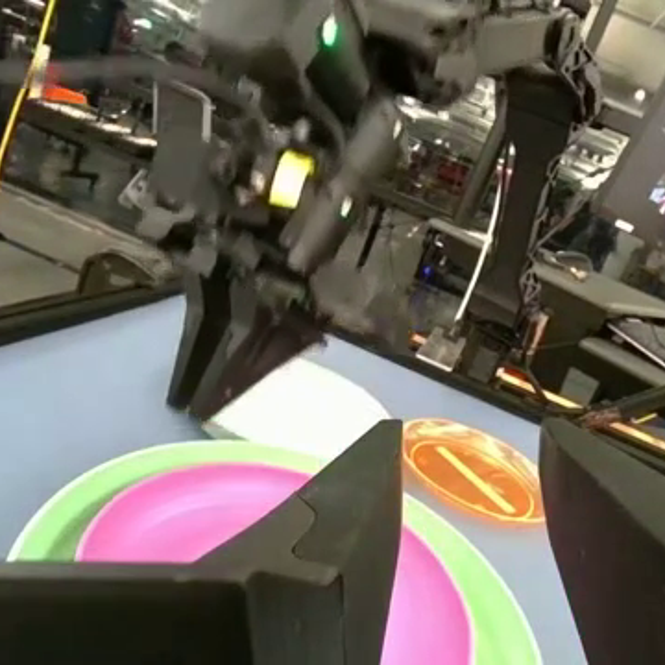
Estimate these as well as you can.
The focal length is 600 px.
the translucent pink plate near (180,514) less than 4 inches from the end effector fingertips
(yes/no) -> No.
